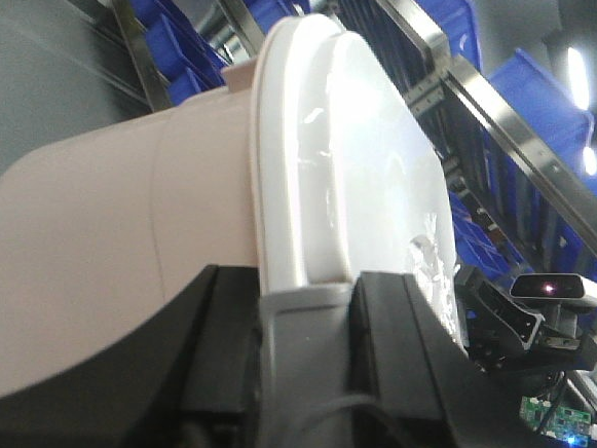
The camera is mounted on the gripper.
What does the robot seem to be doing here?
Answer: Handling a large pale object
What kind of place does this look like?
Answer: It looks like an indoor industrial or workshop space with metal framing and bright lights.
How distant is the spot at (x=137, y=233) from the spot at pixel (x=181, y=395)? No need to be exact.
Answer: Approximately 8 cm
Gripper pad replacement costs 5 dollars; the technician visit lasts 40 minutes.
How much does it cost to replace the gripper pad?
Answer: Replacing the gripper pad costs 5 dollars.
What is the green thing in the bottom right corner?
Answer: A circuit board
